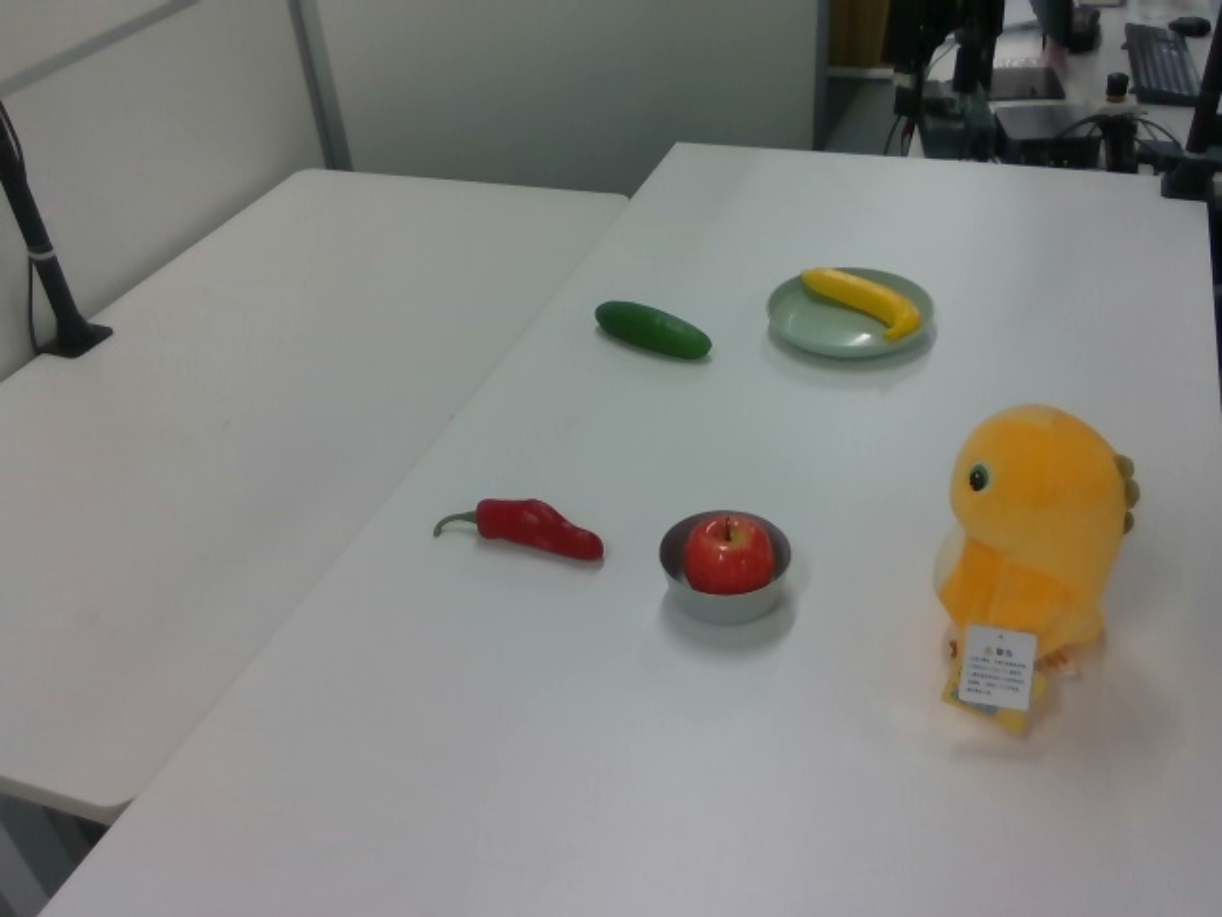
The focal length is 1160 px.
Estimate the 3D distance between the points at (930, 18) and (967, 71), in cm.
9.7
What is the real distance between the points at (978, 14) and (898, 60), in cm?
9.9
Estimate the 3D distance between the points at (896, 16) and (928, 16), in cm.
3.4
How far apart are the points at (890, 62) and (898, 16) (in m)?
0.036
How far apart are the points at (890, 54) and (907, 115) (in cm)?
5.8
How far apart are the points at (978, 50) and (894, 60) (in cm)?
12.5
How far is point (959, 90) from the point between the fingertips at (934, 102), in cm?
4.3
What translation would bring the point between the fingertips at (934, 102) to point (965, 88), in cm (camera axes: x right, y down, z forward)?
3.3, -1.8, 2.1
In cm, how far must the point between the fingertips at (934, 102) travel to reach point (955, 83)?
4.4
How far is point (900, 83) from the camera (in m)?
0.980
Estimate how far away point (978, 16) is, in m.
0.990
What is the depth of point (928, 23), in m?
0.968
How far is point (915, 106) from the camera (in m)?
0.985
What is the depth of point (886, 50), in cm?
95.7
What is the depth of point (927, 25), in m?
0.970
